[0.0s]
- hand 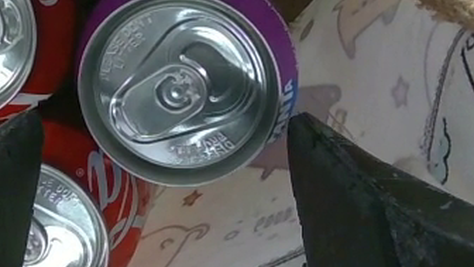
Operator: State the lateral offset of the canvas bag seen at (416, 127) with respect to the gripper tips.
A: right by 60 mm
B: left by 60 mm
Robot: A
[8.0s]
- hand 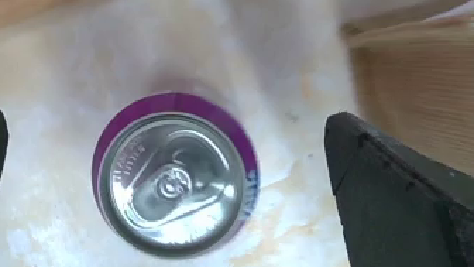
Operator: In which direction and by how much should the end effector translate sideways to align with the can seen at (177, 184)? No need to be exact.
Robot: Right by 4 mm.
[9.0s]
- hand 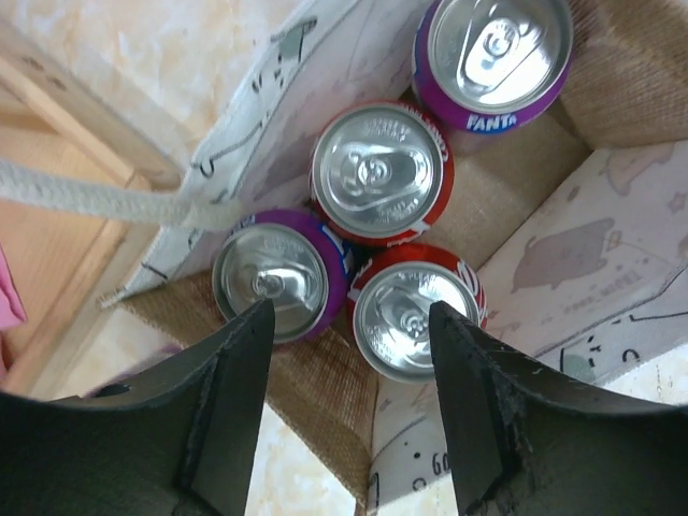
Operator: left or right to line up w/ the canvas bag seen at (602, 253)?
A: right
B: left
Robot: A
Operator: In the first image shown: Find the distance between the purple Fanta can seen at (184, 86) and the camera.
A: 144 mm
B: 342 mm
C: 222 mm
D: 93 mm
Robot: A
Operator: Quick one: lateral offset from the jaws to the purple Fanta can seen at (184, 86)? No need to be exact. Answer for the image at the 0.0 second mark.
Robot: Right by 5 mm.
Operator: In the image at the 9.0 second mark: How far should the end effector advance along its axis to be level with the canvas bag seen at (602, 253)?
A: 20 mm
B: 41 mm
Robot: B
